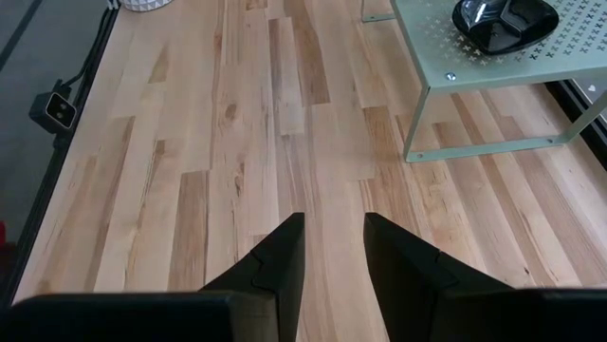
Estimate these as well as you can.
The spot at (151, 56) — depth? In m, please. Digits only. 0.549
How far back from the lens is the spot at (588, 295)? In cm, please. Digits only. 3.5
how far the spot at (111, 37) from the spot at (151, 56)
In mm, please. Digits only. 116
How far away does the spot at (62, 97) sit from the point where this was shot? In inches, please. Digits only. 18.0
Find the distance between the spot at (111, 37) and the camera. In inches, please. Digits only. 23.1
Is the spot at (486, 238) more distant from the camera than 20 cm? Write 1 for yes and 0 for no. 1
